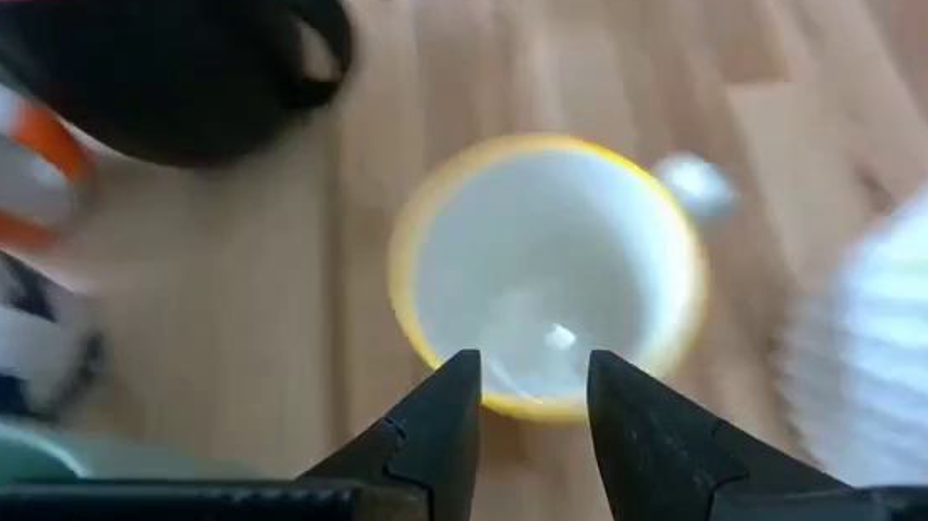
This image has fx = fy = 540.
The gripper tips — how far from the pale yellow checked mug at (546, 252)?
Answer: It measures 8.5 centimeters.
